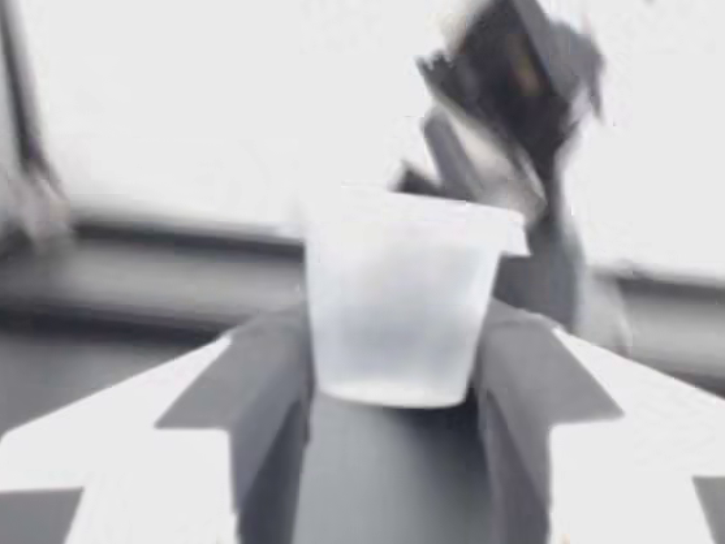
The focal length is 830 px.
[INFO] the surface at (63, 89) camera depth: 81.2 centimeters
[INFO] est. distance the surface at (452, 473) to the surface at (199, 86): 49.7 centimeters
[INFO] which nearer the surface at (452, 473) or the surface at (661, 98): The surface at (452, 473)
[INFO] the surface at (91, 69) depth (from camera): 80.4 centimeters
[INFO] depth at the surface at (682, 249): 84.0 centimeters
[INFO] depth reading for the surface at (121, 52): 79.8 centimeters
[INFO] camera range to the surface at (199, 86): 81.2 centimeters
